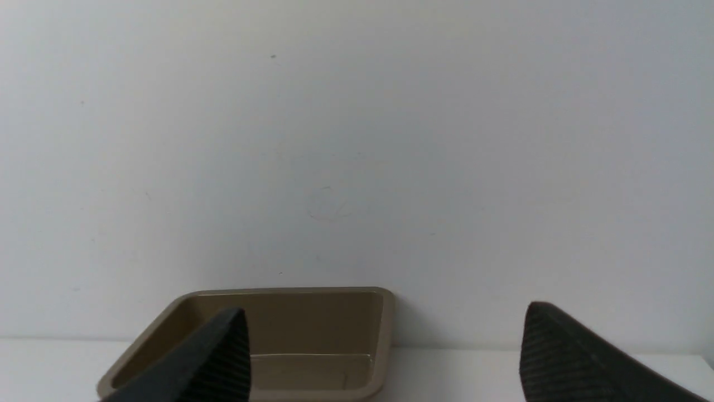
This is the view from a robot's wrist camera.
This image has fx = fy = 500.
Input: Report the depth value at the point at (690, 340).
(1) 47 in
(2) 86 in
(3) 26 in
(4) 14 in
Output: 3
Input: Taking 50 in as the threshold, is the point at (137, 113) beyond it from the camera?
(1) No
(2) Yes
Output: 1
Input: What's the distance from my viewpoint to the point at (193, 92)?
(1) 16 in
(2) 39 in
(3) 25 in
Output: 3
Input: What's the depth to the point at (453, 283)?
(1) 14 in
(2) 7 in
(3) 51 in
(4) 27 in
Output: 4
